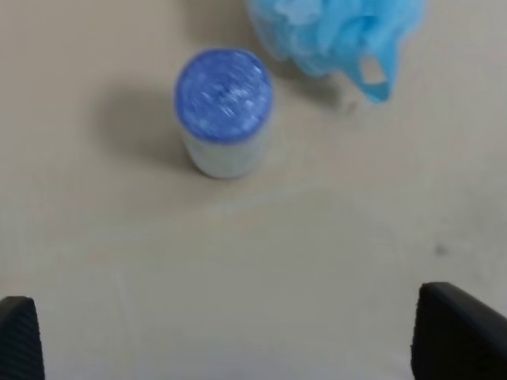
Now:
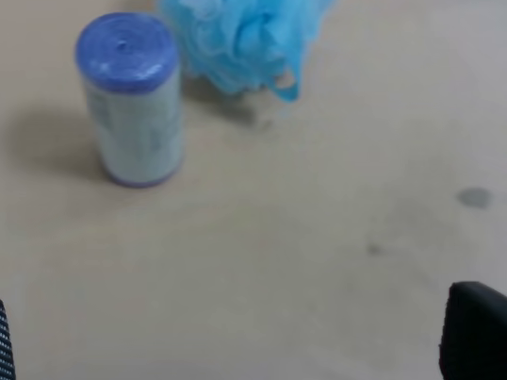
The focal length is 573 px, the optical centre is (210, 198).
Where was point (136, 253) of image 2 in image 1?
[221, 246]
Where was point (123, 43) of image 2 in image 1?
[221, 90]
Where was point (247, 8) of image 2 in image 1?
[346, 15]
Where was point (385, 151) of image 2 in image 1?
[470, 144]
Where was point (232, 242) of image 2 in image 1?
[308, 240]
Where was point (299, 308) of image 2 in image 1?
[365, 309]
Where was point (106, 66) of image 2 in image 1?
[204, 123]
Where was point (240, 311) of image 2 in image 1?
[312, 309]
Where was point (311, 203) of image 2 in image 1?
[387, 201]
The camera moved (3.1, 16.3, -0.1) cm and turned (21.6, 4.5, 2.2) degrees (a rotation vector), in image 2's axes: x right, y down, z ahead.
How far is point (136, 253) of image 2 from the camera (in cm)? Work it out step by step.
Match in image 1: (221, 246)
Lens distortion: small
With the camera's turn undone = (221, 246) rotated by (-21.6, -4.5, -2.2) degrees = (181, 483)
Disparity in y = 483 - 253 = 230 px
Pixels from centre = 483 - 198 = 285 px
Depth = (focal length · move down - pixels from centre · move ahead) / disparity = (573 · 16.3 - 285 · (-0.1)) / 230 = (9339.9 - (-28.5)) / 230 = 9368.4 / 230 = 40.7 cm
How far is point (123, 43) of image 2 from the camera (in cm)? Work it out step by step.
Match in image 1: (221, 90)
Lens distortion: small
With the camera's turn undone = (221, 90) rotated by (-21.6, -4.5, -2.2) degrees = (175, 309)
Disparity in y = 309 - 43 = 266 px
Pixels from centre = 309 - 198 = 111 px
Depth = (focal length · move down - pixels from centre · move ahead) / disparity = (573 · 16.3 - 111 · (-0.1)) / 266 = (9339.9 - (-11.1)) / 266 = 9351 / 266 = 35.2 cm
